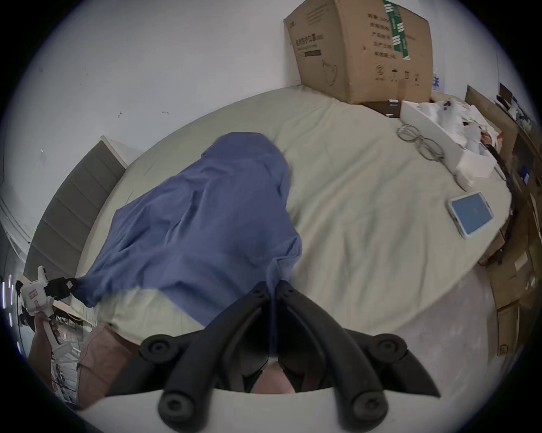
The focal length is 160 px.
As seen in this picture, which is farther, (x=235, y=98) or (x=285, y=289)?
(x=235, y=98)

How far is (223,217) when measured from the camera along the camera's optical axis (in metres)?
0.245

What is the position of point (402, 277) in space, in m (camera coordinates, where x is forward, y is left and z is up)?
(0.141, -0.159, -0.073)

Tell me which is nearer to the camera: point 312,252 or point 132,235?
point 312,252

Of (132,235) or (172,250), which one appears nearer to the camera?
(172,250)

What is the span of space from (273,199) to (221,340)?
0.213m

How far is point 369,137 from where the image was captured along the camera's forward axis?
30.1 cm

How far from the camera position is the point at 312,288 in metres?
0.169

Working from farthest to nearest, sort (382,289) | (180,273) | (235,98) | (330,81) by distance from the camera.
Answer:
(235,98) > (330,81) > (180,273) > (382,289)

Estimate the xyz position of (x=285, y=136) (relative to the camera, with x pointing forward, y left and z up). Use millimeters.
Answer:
(373, -37, 204)

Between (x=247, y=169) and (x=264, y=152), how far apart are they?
0.064 meters

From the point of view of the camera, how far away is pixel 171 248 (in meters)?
0.240

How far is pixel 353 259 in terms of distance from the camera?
0.572ft

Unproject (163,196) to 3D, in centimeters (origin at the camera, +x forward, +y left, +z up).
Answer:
(30.7, 24.1, 4.5)

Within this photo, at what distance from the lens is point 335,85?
474mm

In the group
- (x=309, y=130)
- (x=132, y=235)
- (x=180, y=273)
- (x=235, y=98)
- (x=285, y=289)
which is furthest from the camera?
(x=235, y=98)

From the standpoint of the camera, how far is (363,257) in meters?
0.172

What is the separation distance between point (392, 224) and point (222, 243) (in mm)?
242

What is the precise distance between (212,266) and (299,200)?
6.34 inches

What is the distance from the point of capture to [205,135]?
1.834ft

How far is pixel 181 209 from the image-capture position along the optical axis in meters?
0.284

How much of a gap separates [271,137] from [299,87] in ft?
2.258

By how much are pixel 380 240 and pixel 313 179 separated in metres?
0.147
